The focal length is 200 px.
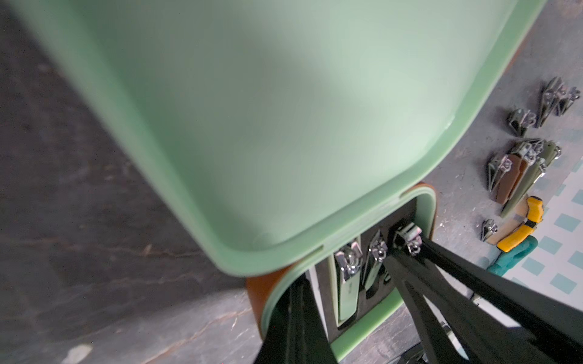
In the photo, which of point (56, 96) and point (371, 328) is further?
point (371, 328)

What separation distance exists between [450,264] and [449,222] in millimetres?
102

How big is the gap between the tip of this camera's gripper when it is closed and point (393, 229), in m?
0.063

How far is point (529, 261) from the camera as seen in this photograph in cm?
50.7

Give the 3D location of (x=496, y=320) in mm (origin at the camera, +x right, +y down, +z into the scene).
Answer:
(88, 58, 88)

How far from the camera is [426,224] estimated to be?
120mm

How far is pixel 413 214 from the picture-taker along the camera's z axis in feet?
0.384

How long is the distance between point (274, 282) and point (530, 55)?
0.215 m

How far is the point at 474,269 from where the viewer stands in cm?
10.5

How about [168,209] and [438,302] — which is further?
[438,302]

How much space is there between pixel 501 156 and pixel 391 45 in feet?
0.710

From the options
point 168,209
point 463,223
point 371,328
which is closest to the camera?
point 168,209

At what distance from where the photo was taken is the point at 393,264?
12.0 cm

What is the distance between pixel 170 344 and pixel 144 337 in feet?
0.041

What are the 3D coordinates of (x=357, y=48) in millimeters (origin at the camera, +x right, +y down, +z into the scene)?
(16, -29, 49)

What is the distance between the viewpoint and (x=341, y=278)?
0.105 meters

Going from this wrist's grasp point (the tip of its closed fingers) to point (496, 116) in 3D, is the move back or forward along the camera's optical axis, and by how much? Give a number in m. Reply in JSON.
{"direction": "forward", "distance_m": 0.057}

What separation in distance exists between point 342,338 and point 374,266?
0.198 ft

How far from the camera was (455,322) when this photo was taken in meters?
0.093

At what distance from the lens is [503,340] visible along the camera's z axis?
81 mm

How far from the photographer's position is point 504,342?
0.265ft

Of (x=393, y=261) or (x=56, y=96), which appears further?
(x=393, y=261)

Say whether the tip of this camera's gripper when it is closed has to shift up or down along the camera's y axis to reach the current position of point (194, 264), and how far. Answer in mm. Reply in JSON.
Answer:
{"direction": "up", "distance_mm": 20}

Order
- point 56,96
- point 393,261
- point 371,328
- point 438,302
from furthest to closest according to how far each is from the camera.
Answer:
point 371,328 → point 393,261 → point 438,302 → point 56,96

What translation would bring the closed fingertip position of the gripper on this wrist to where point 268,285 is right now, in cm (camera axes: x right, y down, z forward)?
(-0.9, -1.2, -1.8)

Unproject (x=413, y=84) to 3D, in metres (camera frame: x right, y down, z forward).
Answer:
(0.036, -0.026, 0.061)
